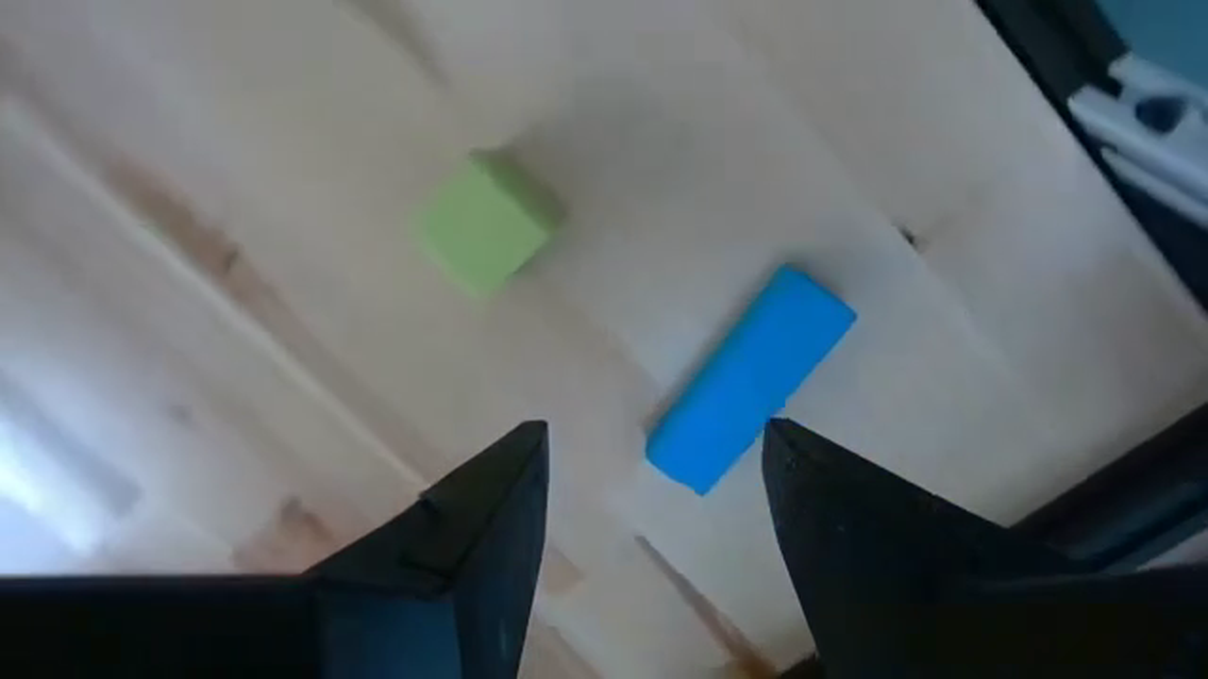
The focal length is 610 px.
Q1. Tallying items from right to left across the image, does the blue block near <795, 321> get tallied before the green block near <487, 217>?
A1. yes

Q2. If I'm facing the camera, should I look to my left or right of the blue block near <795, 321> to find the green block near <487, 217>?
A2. right

